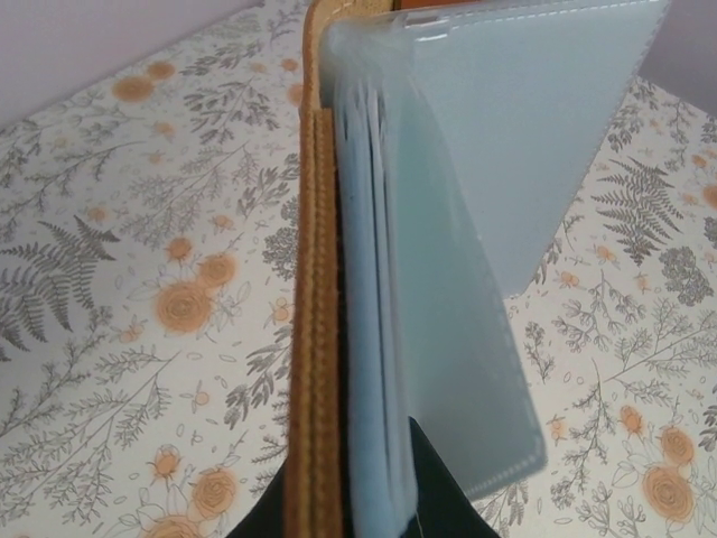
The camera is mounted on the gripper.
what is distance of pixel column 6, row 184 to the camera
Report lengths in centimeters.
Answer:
42 cm
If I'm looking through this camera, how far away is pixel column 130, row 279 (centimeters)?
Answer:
39 cm
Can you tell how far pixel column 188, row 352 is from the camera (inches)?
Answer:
15 in
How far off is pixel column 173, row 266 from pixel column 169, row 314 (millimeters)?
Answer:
45 mm
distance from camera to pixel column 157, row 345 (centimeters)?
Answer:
37 cm
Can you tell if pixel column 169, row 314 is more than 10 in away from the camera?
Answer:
yes
